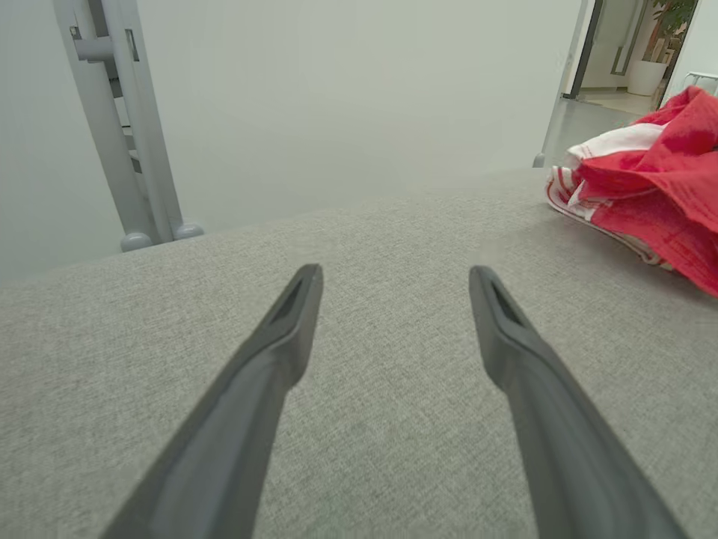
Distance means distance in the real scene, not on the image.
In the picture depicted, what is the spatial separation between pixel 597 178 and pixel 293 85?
45.0 centimetres

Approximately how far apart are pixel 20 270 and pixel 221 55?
1.286 ft

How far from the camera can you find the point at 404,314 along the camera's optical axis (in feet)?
0.68

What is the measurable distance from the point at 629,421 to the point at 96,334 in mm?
258

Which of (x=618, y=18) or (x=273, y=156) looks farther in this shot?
(x=618, y=18)

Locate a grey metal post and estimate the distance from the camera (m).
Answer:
[123,150], 0.492 m

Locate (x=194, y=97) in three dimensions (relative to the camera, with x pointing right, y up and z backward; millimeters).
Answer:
(-222, 234, -498)

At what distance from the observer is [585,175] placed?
12.25 inches

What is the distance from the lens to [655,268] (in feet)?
0.87

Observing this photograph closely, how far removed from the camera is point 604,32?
346.9 cm

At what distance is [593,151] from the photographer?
30.9 centimetres

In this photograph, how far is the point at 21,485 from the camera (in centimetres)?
12.7

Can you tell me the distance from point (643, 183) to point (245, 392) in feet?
1.05

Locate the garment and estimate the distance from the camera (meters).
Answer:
(713,203), 0.229 meters

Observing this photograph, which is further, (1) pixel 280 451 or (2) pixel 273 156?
(2) pixel 273 156

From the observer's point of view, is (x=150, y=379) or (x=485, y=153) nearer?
(x=150, y=379)

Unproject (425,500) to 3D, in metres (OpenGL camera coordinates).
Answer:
(0.023, -0.081, -0.127)

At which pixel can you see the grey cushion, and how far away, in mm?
(354, 248), 273 mm

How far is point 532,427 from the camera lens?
0.07 meters

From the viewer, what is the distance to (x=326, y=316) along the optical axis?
0.669 feet
